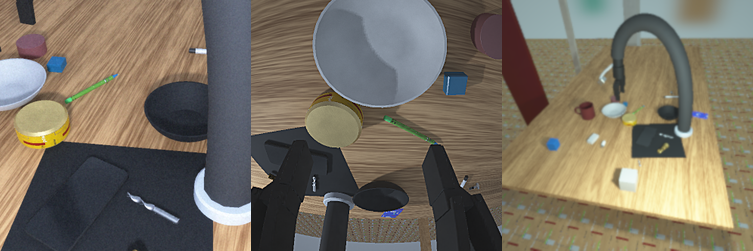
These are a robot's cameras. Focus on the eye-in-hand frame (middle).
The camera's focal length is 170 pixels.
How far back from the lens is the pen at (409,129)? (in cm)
The camera is 26.4 cm from the pen at (409,129).

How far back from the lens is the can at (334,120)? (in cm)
The camera is 21.9 cm from the can at (334,120).

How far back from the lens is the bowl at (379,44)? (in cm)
The camera is 18.5 cm from the bowl at (379,44).

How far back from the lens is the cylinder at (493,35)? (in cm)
The camera is 14.5 cm from the cylinder at (493,35).

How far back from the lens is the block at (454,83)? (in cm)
The camera is 19.9 cm from the block at (454,83).

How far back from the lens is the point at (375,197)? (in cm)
The camera is 40.7 cm from the point at (375,197).

